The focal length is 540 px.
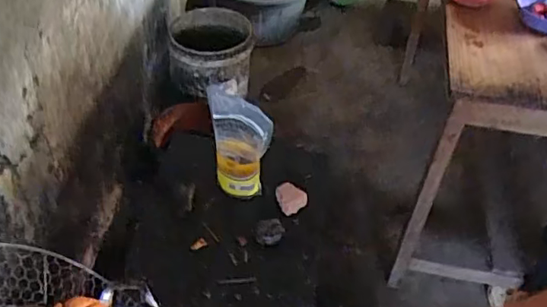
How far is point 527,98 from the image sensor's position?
111.6 cm

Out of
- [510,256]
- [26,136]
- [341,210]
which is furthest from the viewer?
[341,210]

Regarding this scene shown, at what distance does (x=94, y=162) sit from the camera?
1.76 metres

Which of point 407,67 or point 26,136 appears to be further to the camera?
point 407,67

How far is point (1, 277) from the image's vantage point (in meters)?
0.61

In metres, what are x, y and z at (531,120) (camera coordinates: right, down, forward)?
(0.528, -0.069, 1.159)

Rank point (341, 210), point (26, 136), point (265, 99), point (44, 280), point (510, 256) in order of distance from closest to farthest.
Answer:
point (44, 280) → point (26, 136) → point (510, 256) → point (341, 210) → point (265, 99)

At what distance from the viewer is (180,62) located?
6.377ft

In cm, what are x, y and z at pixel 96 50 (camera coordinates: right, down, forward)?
(-52.3, -30.5, 157.3)

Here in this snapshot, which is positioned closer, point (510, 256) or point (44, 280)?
point (44, 280)

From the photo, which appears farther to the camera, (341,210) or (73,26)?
(341,210)

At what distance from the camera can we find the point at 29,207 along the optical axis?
47.00 inches

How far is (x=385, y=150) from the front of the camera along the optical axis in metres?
2.10

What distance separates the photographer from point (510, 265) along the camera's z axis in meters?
1.55

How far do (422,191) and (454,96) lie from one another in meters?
0.30

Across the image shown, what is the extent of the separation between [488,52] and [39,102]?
3.182 feet

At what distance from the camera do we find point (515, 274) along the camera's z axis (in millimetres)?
1554

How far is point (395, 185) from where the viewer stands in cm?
192.2

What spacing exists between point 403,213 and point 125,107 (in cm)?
102.0

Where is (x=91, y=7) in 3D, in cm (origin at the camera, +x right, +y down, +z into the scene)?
(-48.5, -38.8, 141.1)

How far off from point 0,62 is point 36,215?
0.39 m

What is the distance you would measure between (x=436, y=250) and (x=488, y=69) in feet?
2.64

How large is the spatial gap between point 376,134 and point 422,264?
0.73 meters
